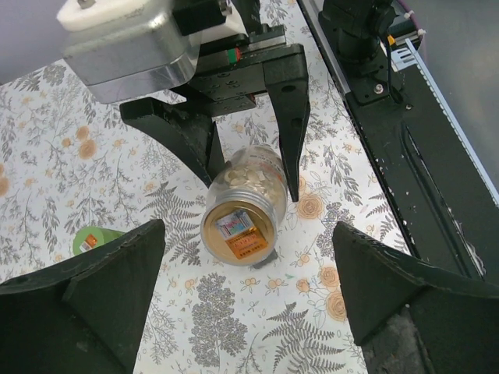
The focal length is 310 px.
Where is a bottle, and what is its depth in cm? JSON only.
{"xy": [246, 199], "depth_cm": 15.2}
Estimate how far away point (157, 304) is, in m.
0.476
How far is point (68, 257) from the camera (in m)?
0.532
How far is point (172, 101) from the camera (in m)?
0.569
